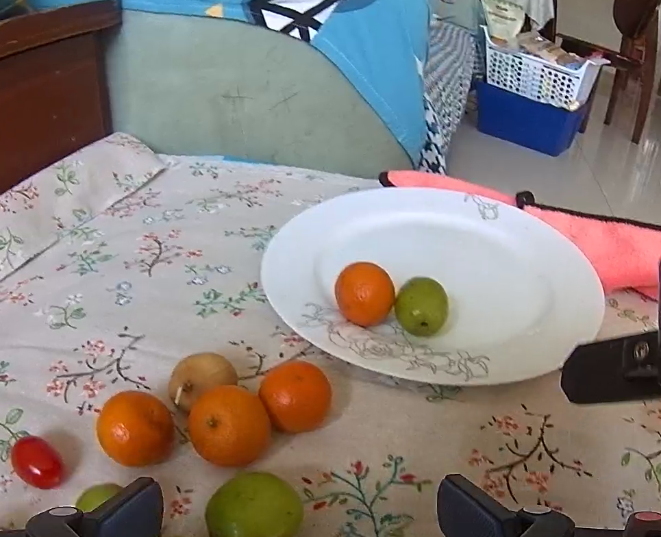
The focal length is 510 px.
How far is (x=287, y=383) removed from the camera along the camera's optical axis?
204 millimetres

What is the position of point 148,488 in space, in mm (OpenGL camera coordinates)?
(-46, -54, -114)

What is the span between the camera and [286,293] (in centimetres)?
28.6

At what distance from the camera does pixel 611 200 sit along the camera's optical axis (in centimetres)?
144.2

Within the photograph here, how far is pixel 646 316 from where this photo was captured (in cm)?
31.1

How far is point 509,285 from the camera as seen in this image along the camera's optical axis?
30.8 centimetres

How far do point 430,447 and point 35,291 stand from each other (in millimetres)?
262

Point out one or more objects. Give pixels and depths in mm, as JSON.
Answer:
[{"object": "white basket", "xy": [533, 72], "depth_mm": 1617}, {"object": "wooden chair", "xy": [638, 40], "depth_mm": 1997}, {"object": "blue bin", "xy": [528, 117], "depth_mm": 1718}, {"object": "grey-green sofa", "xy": [226, 92], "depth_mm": 481}]

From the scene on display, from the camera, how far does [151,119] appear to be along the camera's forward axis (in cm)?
51.2

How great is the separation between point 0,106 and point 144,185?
0.160 metres

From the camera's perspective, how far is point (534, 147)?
1.765 m

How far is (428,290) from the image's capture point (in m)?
0.257

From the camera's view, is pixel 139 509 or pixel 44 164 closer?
pixel 139 509

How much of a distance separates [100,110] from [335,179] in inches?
10.22

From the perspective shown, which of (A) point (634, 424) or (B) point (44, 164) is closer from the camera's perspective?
(A) point (634, 424)

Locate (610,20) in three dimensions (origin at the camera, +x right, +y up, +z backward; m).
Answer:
(2.414, 2.274, -3.614)

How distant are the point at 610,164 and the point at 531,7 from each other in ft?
3.099

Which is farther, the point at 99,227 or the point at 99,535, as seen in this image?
the point at 99,227
